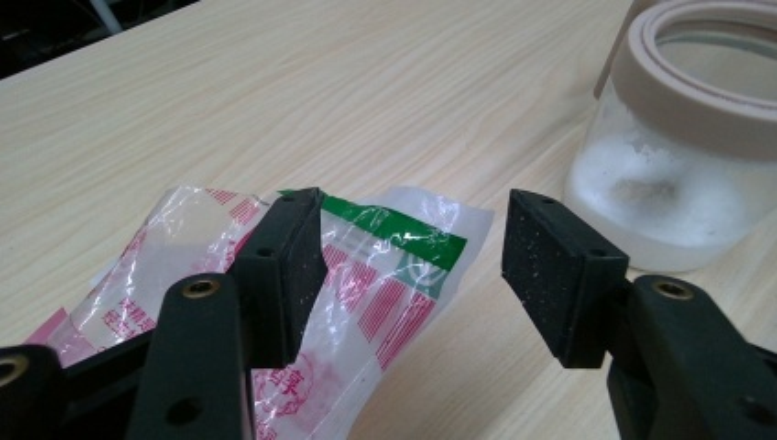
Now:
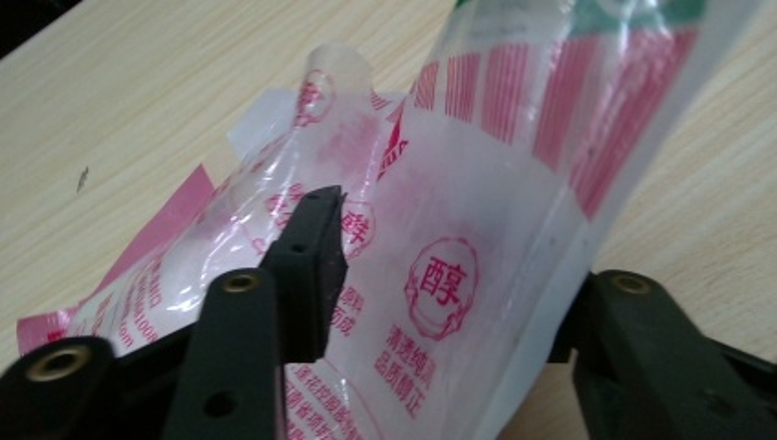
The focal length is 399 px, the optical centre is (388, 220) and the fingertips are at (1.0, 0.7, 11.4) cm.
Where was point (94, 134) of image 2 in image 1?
out of view
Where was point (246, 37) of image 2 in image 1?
[108, 178]
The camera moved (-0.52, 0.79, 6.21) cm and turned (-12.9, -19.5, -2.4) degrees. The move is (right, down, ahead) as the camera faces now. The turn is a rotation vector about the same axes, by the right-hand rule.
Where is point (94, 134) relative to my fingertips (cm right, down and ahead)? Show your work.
In image 1: out of view, so can't triangulate
Estimated depth ≈ 23.4 cm
Right of the camera ≈ -17.5 cm
Down from the camera ≈ -5.1 cm
Offset = (right, down, depth) - fingertips = (-17.5, -5.1, 23.4) - (1.0, 0.7, 11.4) = (-18.5, -5.8, 12.0) cm
Between the fingers? no
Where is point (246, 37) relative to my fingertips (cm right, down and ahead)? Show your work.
In image 1: (108, 178)
Lens distortion: small
With the camera's turn undone = (108, 178) rotated by (12.9, 19.5, 2.4) degrees = (272, 89)
Parallax in y = 89 - 37 = 52 px
Pixels from centre = 89 - 220 = -131 px
Depth = (focal length * move down - pixels from centre * move ahead) / parallax = (399 * 0.79 - (-131) * 6.21) / 52 = (315.21 - (-813.51)) / 52 = 1128.72 / 52 = 21.7 cm
Right of the camera = (x - centre x) * depth / focal length = (246 - 388) * 21.7 / 399 = -7.7 cm
Down from the camera = (y - centre y) * depth / focal length = (37 - 220) * 21.7 / 399 = -10.0 cm
Offset = (right, down, depth) - fingertips = (-7.7, -10.0, 21.7) - (1.0, 0.7, 11.4) = (-8.7, -10.7, 10.3) cm
Between the fingers? no
